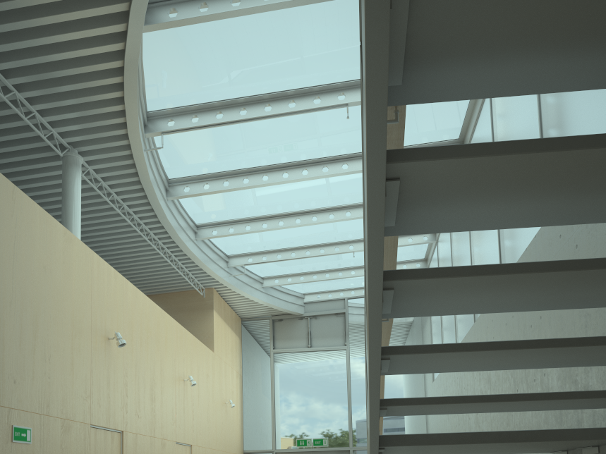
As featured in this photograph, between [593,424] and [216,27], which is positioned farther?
[216,27]

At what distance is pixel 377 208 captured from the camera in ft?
5.77

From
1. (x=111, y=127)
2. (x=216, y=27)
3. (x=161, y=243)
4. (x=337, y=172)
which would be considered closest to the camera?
(x=216, y=27)

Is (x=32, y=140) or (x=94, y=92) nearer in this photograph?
(x=94, y=92)

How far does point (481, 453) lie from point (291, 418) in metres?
10.8

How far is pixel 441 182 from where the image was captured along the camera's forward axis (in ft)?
5.97

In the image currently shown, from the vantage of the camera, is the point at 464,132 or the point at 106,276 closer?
the point at 106,276

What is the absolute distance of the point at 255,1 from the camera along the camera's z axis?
6497 millimetres

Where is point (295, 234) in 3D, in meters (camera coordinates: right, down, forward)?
(-0.14, 0.16, 12.18)

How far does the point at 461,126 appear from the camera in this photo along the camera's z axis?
9188 mm

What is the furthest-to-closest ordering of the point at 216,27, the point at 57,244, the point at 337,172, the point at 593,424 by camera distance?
the point at 337,172, the point at 216,27, the point at 57,244, the point at 593,424

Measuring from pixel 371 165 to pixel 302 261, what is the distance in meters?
12.0

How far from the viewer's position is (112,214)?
31.4 ft

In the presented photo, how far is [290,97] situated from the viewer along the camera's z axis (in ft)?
26.6

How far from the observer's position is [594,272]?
2.06 meters

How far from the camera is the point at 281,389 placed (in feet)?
49.5

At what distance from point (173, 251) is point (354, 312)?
610 cm

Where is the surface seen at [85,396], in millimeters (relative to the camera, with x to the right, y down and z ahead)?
(-2455, 1836, 6548)

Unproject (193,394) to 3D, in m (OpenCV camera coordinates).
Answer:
(-2.03, 2.97, 10.73)

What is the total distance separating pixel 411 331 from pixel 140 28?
1105 centimetres

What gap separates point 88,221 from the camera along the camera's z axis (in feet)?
31.4

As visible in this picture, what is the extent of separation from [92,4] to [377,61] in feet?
16.5

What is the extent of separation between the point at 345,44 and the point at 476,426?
500cm
